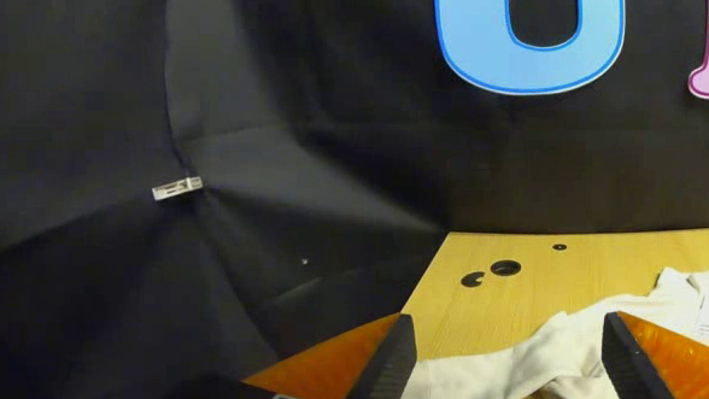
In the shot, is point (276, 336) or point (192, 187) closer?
point (192, 187)

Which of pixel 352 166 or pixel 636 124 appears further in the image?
pixel 352 166

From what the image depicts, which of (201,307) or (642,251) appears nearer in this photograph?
(642,251)

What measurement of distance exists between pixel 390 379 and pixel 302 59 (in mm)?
657

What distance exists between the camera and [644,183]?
1.764ft

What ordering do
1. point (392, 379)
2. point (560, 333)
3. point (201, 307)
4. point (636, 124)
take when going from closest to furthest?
point (392, 379) < point (560, 333) < point (636, 124) < point (201, 307)

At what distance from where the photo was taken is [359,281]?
0.84 metres

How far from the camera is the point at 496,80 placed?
538 mm

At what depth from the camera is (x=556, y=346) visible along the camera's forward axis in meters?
0.40

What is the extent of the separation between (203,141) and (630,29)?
76.0cm

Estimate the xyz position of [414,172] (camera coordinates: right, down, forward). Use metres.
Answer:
(0.113, -0.057, 0.722)

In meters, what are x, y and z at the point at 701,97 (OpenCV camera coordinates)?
(0.530, -0.175, 0.400)

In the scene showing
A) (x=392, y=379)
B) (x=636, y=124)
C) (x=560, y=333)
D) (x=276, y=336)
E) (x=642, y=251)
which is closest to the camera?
(x=392, y=379)

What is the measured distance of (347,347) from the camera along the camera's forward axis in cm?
13.2

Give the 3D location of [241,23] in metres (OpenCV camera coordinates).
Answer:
(-0.244, -0.351, 0.650)

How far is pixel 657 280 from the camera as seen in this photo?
47.4 cm

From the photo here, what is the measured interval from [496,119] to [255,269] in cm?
57.2

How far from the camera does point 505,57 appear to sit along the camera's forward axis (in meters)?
0.51

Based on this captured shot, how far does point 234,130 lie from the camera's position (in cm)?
70.3

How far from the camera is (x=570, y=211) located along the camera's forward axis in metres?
0.64

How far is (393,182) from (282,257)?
291mm

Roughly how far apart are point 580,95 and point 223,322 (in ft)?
2.66

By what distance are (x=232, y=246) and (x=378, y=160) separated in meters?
0.35
